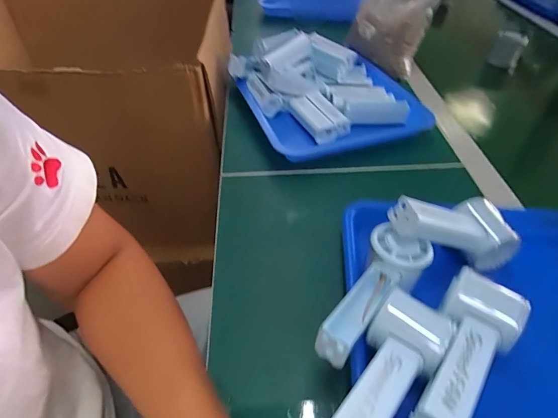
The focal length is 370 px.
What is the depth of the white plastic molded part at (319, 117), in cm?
60.0
